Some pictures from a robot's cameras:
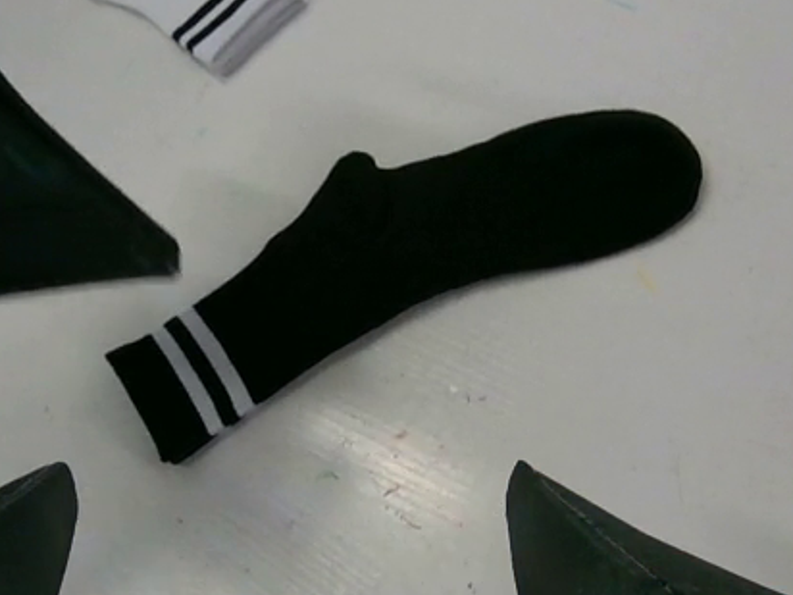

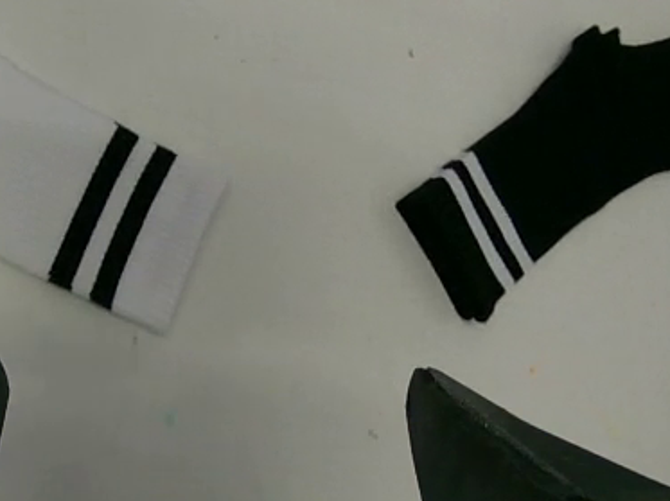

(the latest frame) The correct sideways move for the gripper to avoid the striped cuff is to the left.
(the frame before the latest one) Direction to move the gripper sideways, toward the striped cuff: left.
